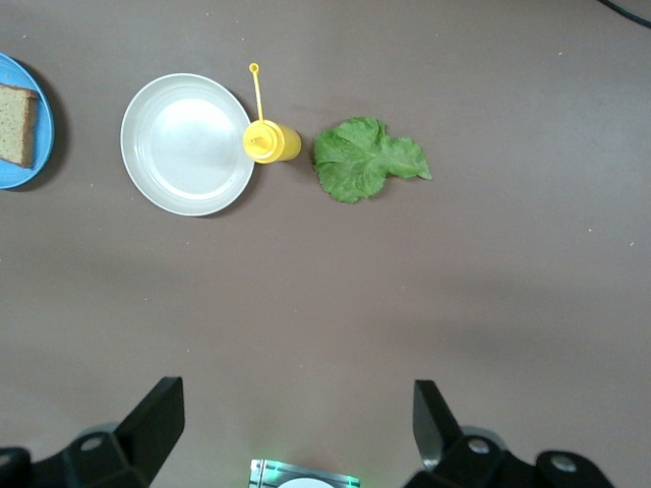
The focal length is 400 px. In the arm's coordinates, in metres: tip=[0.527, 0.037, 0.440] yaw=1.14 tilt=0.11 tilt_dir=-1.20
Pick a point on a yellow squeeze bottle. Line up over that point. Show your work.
Yellow squeeze bottle: at (270, 141)
Spot straight below the gripper: (339, 228)
Error right in the image ≈ -0.069 m
Error up in the image ≈ 0.119 m
Image right, in the arm's axes = (cos(yaw), sin(yaw)) = (cos(1.14), sin(1.14)) = (0.418, 0.909)
Image up, in the arm's axes = (-sin(yaw), cos(yaw)) = (-0.909, 0.418)
Move = error right × image right + error up × image up = -0.069 × (0.418, 0.909) + 0.119 × (-0.909, 0.418) = (-0.137, -0.013) m
Goal = tip + move = (0.527, 0.037) + (-0.137, -0.013) = (0.390, 0.024) m
Distance to move = √((-0.137)² + (-0.013)²) = 0.138 m
Lined up before moving (within 0.02 m)? 0.138 ≥ 0.02, so no
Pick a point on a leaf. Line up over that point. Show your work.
Leaf: at (356, 155)
Spot straight below the gripper: (339, 228)
Error right in the image ≈ 0.025 m
Error up in the image ≈ 0.108 m
Image right, in the arm's axes = (cos(yaw), sin(yaw)) = (cos(1.14), sin(1.14)) = (0.418, 0.909)
Image up, in the arm's axes = (-sin(yaw), cos(yaw)) = (-0.909, 0.418)
Move = error right × image right + error up × image up = 0.025 × (0.418, 0.909) + 0.108 × (-0.909, 0.418) = (-0.088, 0.068) m
Goal = tip + move = (0.527, 0.037) + (-0.088, 0.068) = (0.439, 0.105) m
Distance to move = √((-0.088)² + 0.068²) = 0.111 m
Lined up before moving (within 0.02 m)? 0.111 ≥ 0.02, so no
